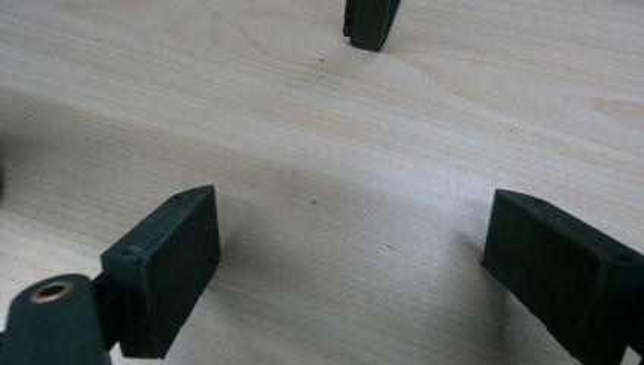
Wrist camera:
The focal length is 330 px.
<question>From the viewpoint of this shot, is the point at x=93, y=206 under 30 cm away? Return a boolean.</question>
<answer>True</answer>
<question>From the viewpoint of this shot, is the point at x=268, y=306 under 7 cm away? Return a boolean.</question>
<answer>False</answer>
<question>From the viewpoint of this shot, is the point at x=564, y=262 under 2.8 cm away? Return a boolean.</question>
<answer>False</answer>
<question>From the viewpoint of this shot, is the point at x=445, y=43 under 10 cm away? Return a boolean.</question>
<answer>False</answer>
<question>From the viewpoint of this shot, is the point at x=587, y=263 under 4.8 cm away? Return a boolean.</question>
<answer>False</answer>
